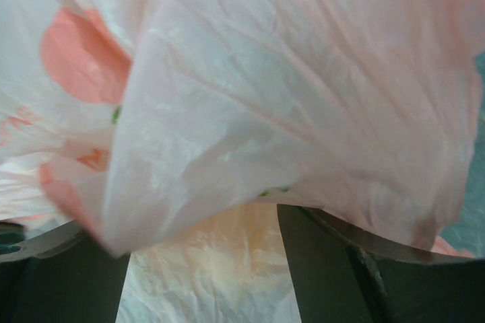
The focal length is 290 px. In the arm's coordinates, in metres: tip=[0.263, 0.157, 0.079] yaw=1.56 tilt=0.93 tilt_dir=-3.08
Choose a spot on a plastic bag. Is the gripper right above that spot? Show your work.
Plastic bag: pixel (301, 100)
Where the gripper would land: (207, 196)
Error right in the image ≈ 0.042 m
Error up in the image ≈ 0.040 m
Image right, in the arm's axes = (cos(yaw), sin(yaw)) = (cos(1.56), sin(1.56)) = (0.011, 1.000)
Image up, in the arm's axes = (-sin(yaw), cos(yaw)) = (-1.000, 0.011)
Move = error right * image right + error up * image up = 0.042 * (0.011, 1.000) + 0.040 * (-1.000, 0.011) = (-0.040, 0.042) m
Goal = tip + move = (0.263, 0.157) + (-0.040, 0.042) = (0.223, 0.199) m
Distance to move = sqrt((-0.040)^2 + 0.042^2) = 0.058 m
Lined up (within 0.02 m)? 0.058 >= 0.02, so no
